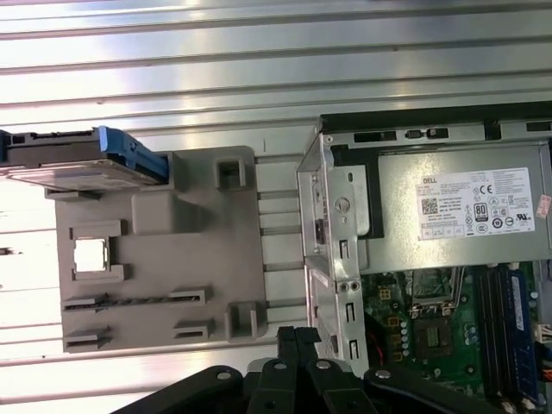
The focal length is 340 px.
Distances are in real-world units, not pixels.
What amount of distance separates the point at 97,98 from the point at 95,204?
120 millimetres

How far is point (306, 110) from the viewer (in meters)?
0.38

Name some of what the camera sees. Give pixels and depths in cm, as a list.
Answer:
- small square chip [90,255]: 35.1 cm
- disk [80,159]: 22.0 cm

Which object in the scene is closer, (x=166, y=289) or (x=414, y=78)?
(x=166, y=289)

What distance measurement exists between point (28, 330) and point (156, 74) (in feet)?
1.03

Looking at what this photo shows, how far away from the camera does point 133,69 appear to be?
1.251 feet

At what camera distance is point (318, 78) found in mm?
386

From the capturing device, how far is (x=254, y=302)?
36.4 centimetres

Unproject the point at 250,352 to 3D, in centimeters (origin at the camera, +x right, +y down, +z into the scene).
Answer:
(-2.6, 15.3, 37.2)

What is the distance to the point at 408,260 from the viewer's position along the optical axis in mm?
221

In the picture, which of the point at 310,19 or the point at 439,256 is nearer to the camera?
the point at 439,256

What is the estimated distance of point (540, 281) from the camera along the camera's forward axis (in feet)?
1.21

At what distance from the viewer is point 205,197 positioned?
1.216ft

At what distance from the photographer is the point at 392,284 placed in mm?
359

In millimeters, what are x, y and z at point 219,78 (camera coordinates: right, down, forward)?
(-62, -150, 383)

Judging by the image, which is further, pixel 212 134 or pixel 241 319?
pixel 212 134

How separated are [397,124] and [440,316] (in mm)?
242
